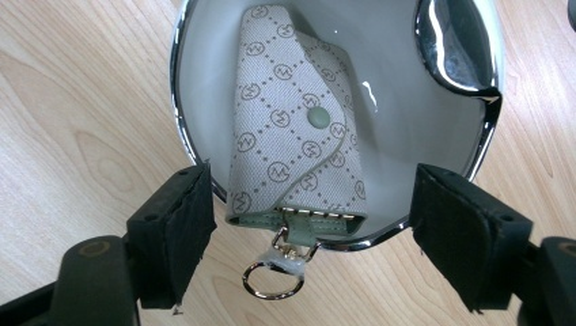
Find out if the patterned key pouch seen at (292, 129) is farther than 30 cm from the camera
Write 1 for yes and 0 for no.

0

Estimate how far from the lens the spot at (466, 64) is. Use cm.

9.3 cm

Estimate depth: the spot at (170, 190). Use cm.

7.7 cm

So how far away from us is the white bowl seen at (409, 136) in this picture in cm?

14.6 cm

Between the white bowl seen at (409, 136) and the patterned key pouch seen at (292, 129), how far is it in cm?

6.3 cm

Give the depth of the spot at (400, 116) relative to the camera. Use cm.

15.0 cm

